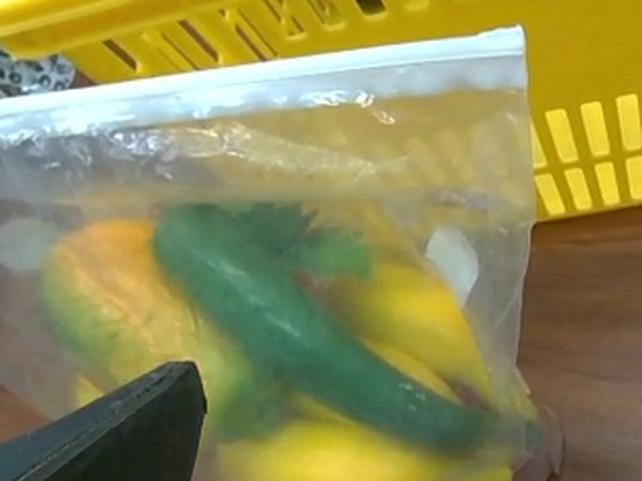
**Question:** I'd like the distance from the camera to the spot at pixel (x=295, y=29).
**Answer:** The scene depth at the spot at pixel (x=295, y=29) is 397 mm.

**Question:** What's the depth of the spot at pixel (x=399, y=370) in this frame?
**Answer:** Measured from the camera, the spot at pixel (x=399, y=370) is 278 mm away.

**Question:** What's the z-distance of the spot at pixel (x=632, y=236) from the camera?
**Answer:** Judging by eye, the spot at pixel (x=632, y=236) is 403 mm from the camera.

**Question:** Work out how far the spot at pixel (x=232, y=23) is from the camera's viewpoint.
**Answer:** From the lens, the spot at pixel (x=232, y=23) is about 289 mm away.

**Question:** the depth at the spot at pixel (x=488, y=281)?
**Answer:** The spot at pixel (x=488, y=281) has a depth from the camera of 232 mm.

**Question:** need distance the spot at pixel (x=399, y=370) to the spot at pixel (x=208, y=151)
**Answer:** The direct distance between the spot at pixel (x=399, y=370) and the spot at pixel (x=208, y=151) works out to 100 mm.

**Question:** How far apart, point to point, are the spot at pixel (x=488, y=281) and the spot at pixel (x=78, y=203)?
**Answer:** Straight-line distance, the spot at pixel (x=488, y=281) to the spot at pixel (x=78, y=203): 137 mm.

